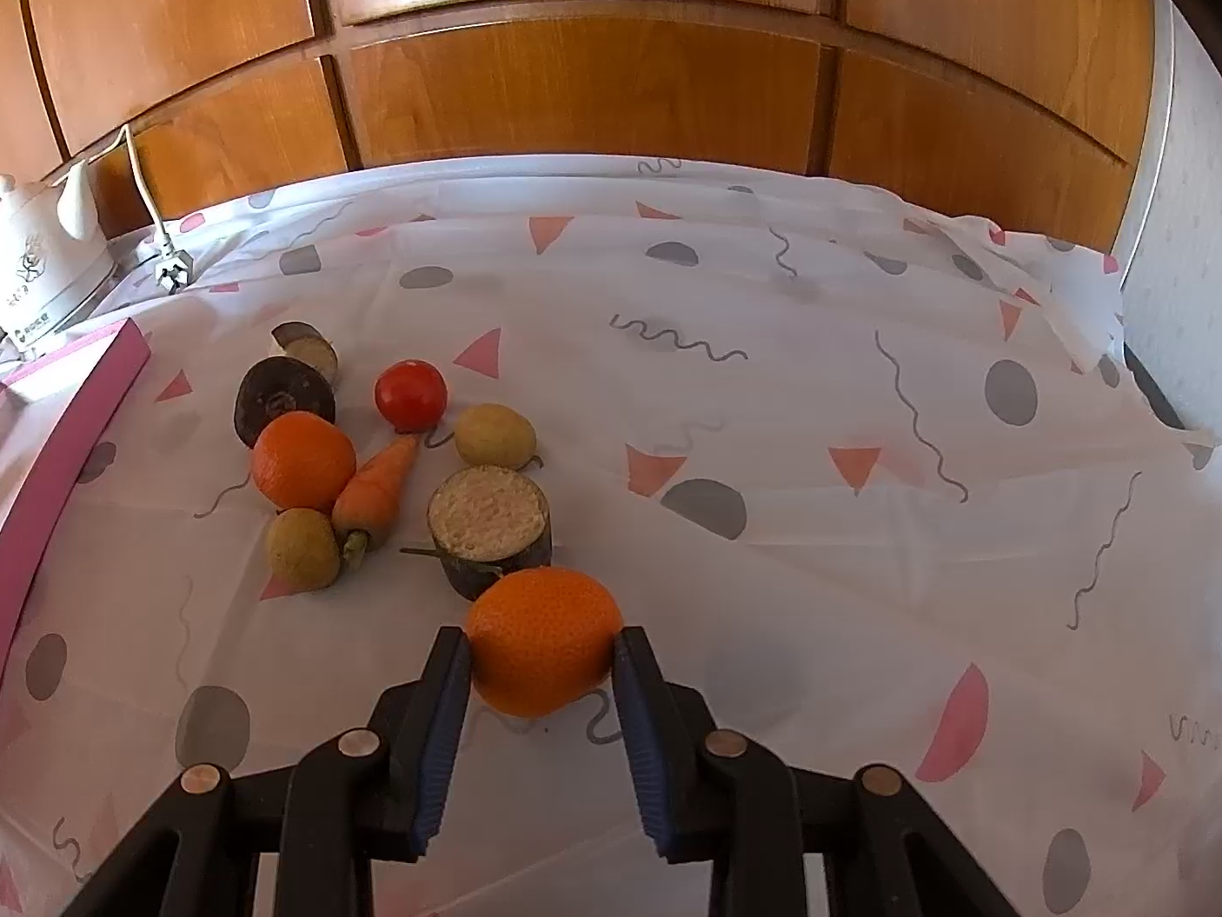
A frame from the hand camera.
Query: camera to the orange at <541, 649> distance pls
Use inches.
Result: approx. 4.5 in
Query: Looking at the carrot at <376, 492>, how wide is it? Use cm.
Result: approx. 1.9 cm
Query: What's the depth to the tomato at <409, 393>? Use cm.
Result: approx. 20.0 cm
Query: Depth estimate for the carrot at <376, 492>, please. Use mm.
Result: approx. 170 mm
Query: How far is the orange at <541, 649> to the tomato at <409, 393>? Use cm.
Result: approx. 12.4 cm
